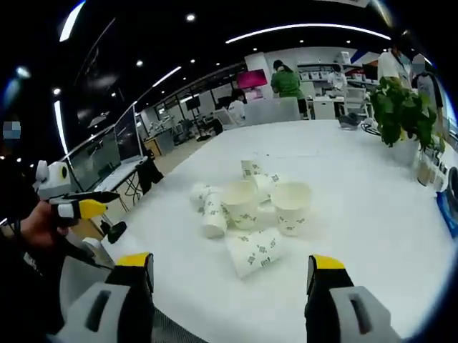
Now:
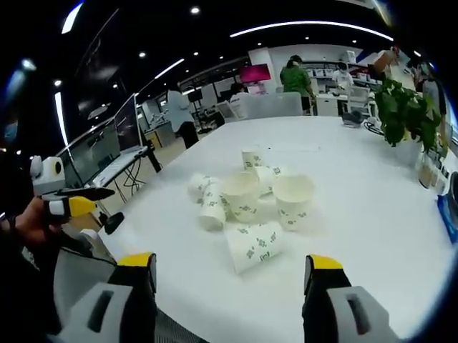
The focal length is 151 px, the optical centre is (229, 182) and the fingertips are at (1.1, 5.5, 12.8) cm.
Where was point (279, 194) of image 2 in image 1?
[277, 202]
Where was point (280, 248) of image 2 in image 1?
[280, 253]
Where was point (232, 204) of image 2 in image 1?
[232, 212]
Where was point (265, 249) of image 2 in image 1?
[265, 254]
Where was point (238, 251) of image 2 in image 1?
[239, 258]
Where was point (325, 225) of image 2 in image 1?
[324, 229]
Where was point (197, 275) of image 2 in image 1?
[200, 281]
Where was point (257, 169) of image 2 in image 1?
[256, 178]
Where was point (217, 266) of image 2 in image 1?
[219, 272]
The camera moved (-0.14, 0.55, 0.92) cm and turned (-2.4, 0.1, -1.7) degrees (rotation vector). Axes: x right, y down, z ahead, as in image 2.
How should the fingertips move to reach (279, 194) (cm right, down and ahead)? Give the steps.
In image 1: (277, 202)
Lens distortion: small
Corrected for the turn = (277, 202) rotated by (2.4, -0.1, 1.7) degrees = (276, 197)
Shift in x = 276 - 279 = -3 px, too small to triangulate
Depth by eye: about 23.0 cm
Right of the camera: about 8.0 cm
Down from the camera: about 1.9 cm
From the fingertips = (right, down, depth) - fingertips = (8.0, 1.9, 23.0) - (1.1, 5.5, 12.8) = (6.9, -3.6, 10.2) cm
Would closing now pinch that exact spot? no
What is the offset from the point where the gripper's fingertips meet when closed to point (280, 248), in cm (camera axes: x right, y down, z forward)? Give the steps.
In image 1: (280, 253)
Lens distortion: too large to triangulate
Depth by eye: about 20.6 cm
Right of the camera: about 7.9 cm
Down from the camera: about 10.2 cm
From the fingertips = (right, down, depth) - fingertips = (7.9, 10.2, 20.6) - (1.1, 5.5, 12.8) = (6.8, 4.7, 7.8) cm
Would closing now pinch that exact spot? no
